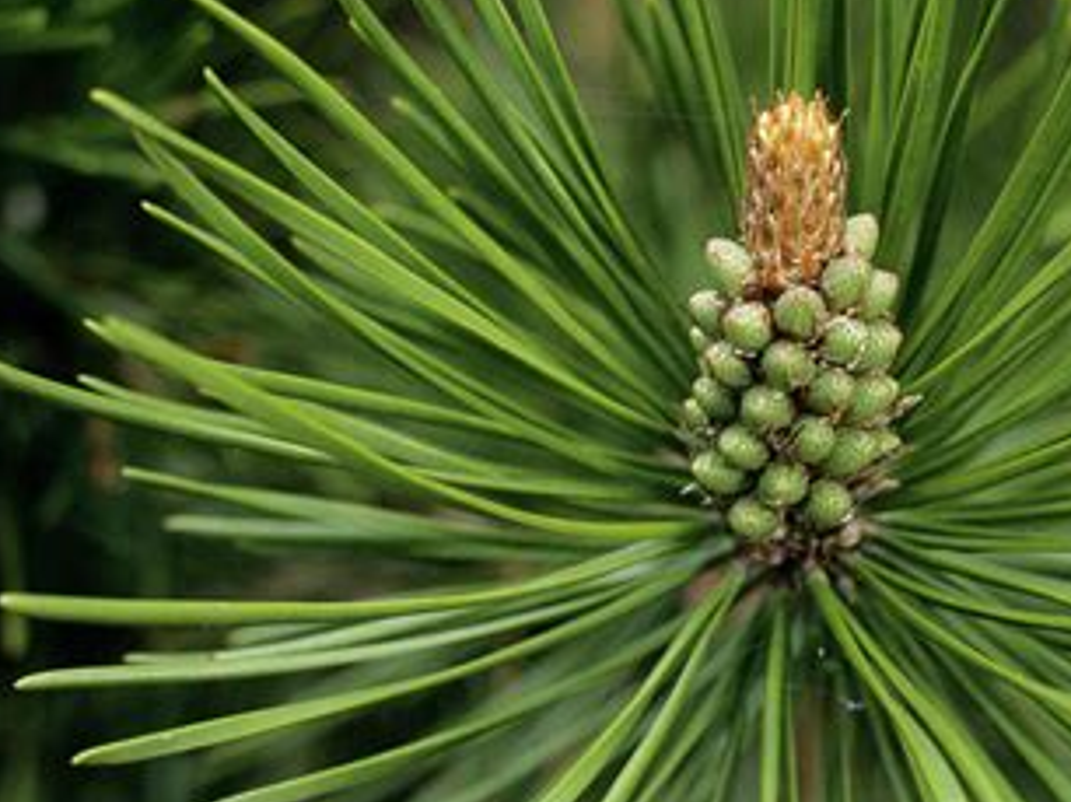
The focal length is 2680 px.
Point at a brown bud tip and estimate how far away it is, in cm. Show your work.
Pixel: (796, 194)
Opposite edges: (785, 288), (803, 99)
Apparent span = √((803 − 785)² + (288 − 99)²) = 190 px
True span ≈ 1.9 cm
Depth = focal length × true span / apparent span = 2680 × 1.9 / 190 = 26.8 cm
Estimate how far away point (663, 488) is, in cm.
29.5
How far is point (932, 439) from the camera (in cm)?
29.1
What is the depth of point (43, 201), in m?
0.345
